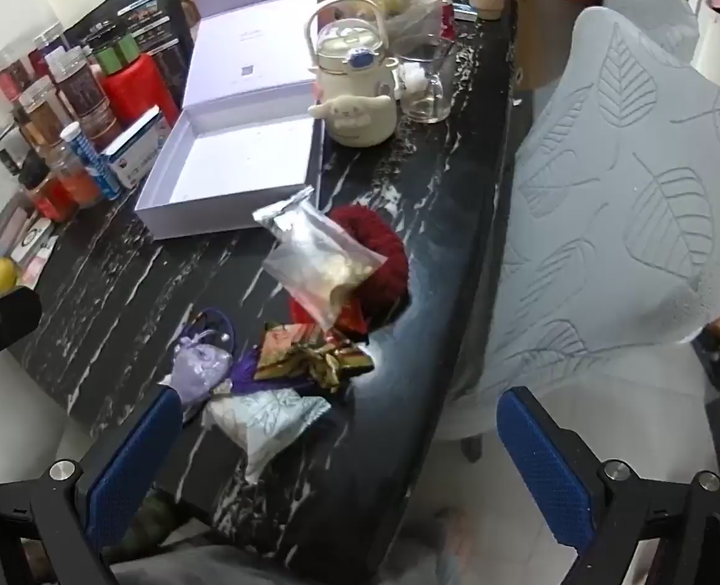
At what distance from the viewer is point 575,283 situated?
323 millimetres

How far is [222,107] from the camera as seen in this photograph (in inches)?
20.12

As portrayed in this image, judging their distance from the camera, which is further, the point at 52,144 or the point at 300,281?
the point at 52,144

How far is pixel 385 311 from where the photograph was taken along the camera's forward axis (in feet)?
1.188

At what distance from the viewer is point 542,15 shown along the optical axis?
7.280ft

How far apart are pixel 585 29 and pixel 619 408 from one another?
1.065 meters

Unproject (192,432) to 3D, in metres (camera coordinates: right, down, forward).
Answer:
(-0.156, 0.134, 0.320)

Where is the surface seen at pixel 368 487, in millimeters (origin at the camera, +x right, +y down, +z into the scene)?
(9, 160, 285)

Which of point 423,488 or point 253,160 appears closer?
point 253,160

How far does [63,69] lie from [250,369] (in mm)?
516

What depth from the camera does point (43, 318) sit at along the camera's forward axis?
1.342ft

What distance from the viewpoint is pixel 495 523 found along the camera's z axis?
844 millimetres

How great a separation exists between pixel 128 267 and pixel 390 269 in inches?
13.39

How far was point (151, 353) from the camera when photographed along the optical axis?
1.201 feet

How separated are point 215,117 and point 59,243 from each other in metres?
0.335

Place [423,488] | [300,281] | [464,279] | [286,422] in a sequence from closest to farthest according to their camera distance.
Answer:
[286,422] → [300,281] → [464,279] → [423,488]

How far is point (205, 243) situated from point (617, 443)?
1196 mm

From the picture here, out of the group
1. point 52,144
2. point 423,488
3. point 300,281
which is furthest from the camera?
point 423,488

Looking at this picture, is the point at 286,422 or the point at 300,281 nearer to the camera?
the point at 286,422

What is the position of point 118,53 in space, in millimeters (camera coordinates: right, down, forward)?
(-368, -365, 414)

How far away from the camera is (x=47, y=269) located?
1.497 feet

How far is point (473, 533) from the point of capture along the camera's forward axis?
2.746ft

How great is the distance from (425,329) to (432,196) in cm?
16.5
